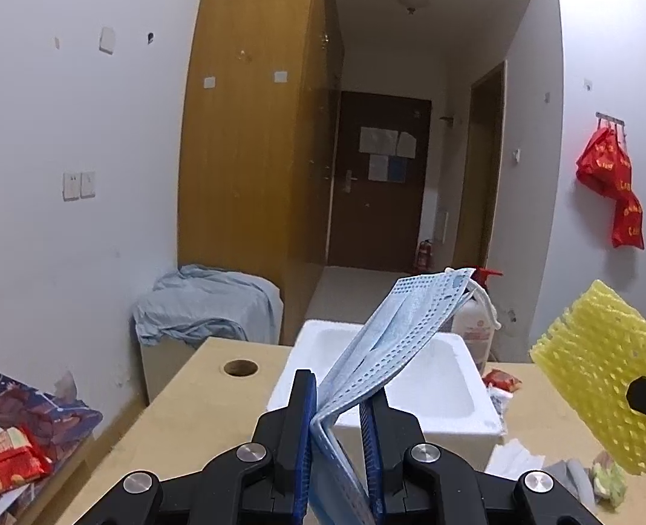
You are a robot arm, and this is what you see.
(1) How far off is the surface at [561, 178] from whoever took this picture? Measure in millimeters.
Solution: Approximately 1495 mm.
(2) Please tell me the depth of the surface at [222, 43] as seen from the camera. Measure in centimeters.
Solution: 161.2 cm.
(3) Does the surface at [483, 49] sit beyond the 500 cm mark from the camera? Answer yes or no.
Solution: No
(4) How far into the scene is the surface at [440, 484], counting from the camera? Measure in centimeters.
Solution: The depth is 6.5 cm.
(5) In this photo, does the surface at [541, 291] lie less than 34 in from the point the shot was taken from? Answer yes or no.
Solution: No
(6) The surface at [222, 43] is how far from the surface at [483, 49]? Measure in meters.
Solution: They're about 2.193 m apart.
